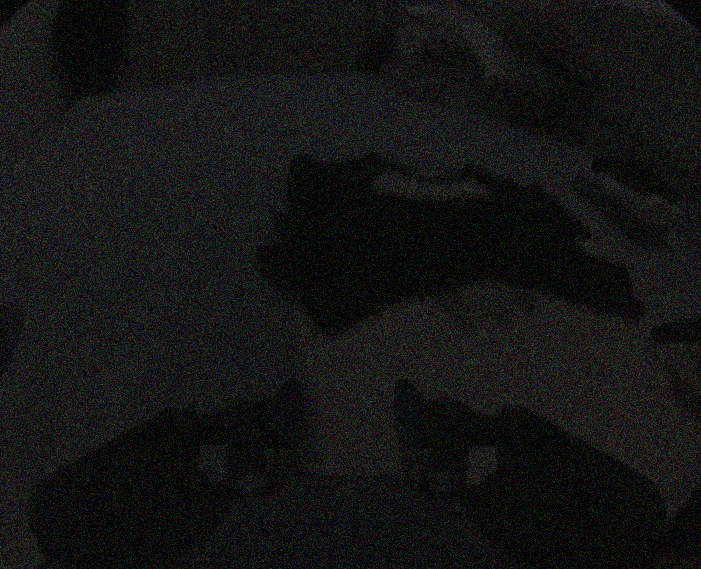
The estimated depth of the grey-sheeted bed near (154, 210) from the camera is 288 millimeters.
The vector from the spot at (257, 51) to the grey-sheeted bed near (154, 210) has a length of 2191 millimeters.
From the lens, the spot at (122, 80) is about 1477 millimeters away.
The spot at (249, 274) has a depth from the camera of 232 millimeters.
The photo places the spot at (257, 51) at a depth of 1668 millimeters.
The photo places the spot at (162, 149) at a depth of 423 millimeters.
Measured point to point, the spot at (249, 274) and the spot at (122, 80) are 2524 millimeters apart.
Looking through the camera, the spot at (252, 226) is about 278 millimeters away.
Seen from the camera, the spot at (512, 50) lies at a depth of 658 millimeters.
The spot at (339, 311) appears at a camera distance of 208 millimeters.
